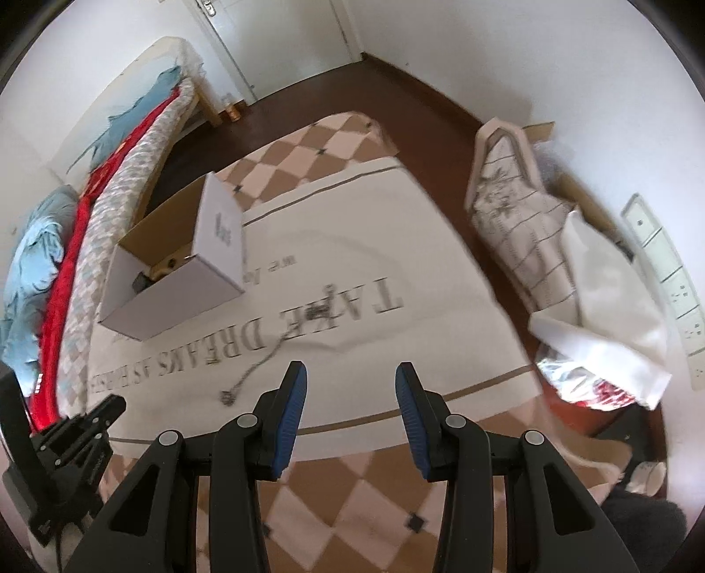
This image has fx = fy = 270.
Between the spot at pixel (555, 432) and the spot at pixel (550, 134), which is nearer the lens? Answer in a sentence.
The spot at pixel (555, 432) sits closer.
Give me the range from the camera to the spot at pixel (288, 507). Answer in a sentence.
The depth is 159 millimeters.
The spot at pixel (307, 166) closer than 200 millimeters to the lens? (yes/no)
no
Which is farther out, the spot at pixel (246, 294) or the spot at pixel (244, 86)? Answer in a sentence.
The spot at pixel (244, 86) is the farther one.
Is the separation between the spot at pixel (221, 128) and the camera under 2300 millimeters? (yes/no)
yes
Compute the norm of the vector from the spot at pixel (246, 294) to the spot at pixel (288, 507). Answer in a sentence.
The distance is about 191 millimeters.
